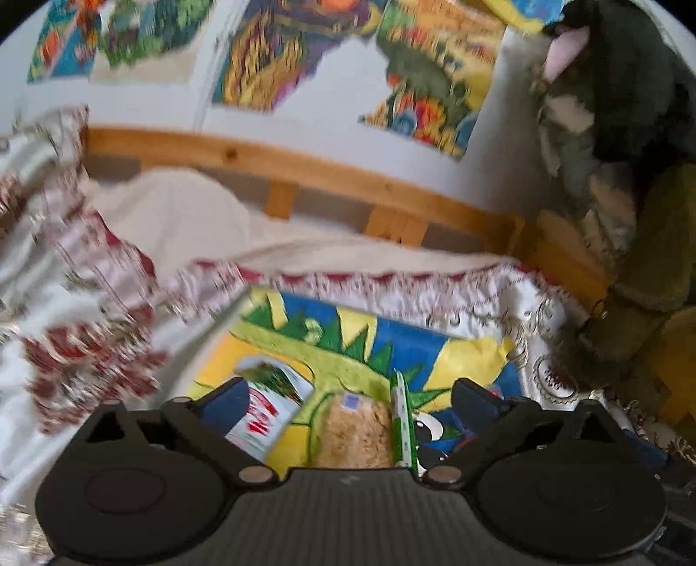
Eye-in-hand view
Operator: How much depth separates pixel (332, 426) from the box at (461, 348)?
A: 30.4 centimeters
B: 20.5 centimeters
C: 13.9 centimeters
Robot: C
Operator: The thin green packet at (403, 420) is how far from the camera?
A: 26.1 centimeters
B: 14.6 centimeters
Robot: A
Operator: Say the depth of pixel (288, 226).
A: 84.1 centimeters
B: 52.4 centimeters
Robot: B
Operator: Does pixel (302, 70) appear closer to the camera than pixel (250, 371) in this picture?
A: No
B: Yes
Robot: A
